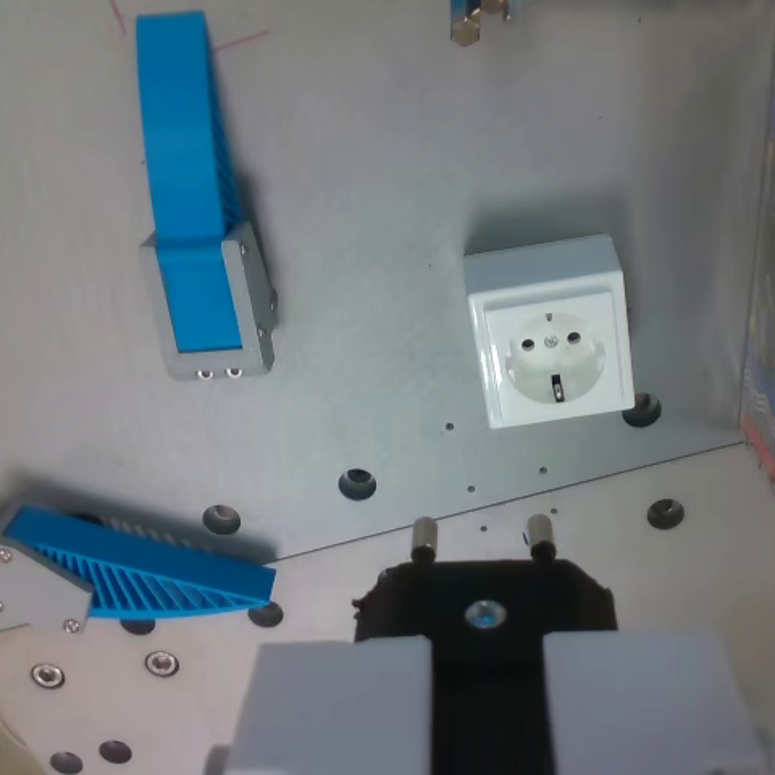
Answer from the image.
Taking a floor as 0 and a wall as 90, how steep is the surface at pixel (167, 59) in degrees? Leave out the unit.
26
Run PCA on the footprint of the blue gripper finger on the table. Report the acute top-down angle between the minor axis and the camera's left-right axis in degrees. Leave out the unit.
10
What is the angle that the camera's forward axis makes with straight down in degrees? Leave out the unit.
27
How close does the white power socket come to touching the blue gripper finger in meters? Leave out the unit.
0.090
